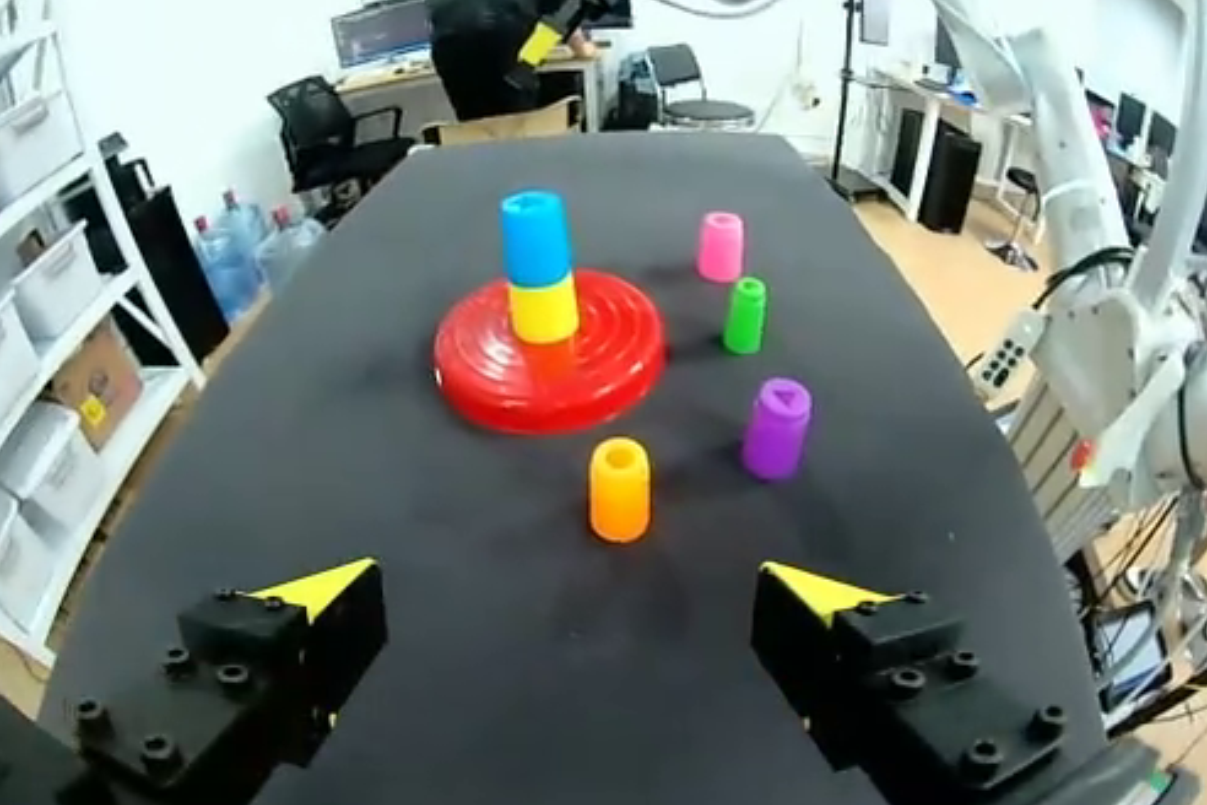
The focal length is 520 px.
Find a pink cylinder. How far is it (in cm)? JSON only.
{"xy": [720, 258], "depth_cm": 44.3}
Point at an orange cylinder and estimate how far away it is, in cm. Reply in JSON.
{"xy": [621, 467], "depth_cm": 25.5}
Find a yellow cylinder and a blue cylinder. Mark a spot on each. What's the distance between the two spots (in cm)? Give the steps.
Yellow cylinder: pixel (545, 315), depth ≈ 35.2 cm
Blue cylinder: pixel (533, 224), depth ≈ 31.3 cm
Gap across the image ≈ 5.3 cm
Depth gap = 35.2 - 31.3 = 3.9 cm
Straight-line distance = sqrt(gap across the image^2 + depth gap^2) = sqrt(5.3^2 + 3.9^2) = 6.6 cm
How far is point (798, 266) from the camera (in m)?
0.471
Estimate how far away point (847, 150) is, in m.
2.829
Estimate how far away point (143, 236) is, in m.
1.296
